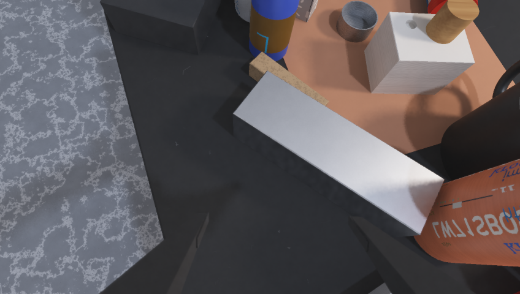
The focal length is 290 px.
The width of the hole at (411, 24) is 0.011 m.
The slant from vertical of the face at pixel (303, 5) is 0°.
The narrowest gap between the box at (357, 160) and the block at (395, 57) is 0.074 m.
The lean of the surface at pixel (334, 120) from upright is 90°.
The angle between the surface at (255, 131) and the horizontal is 89°.
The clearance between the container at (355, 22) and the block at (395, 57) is 0.012 m.
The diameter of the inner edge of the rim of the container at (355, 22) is 0.038 m.
